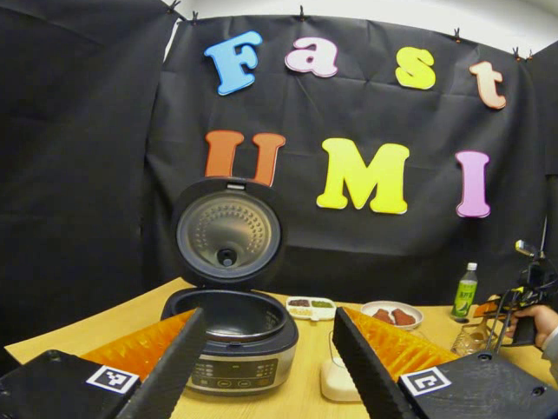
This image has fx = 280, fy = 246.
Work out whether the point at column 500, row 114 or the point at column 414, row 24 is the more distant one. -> Probably the point at column 414, row 24.
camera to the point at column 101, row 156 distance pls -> Looks like 32.2 in.
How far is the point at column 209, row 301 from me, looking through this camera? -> The depth is 19.1 in.
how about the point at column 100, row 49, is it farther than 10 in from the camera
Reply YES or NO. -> YES.
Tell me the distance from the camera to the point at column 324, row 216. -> Around 37.5 in.
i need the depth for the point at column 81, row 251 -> The point at column 81, row 251 sits about 30.6 in away.
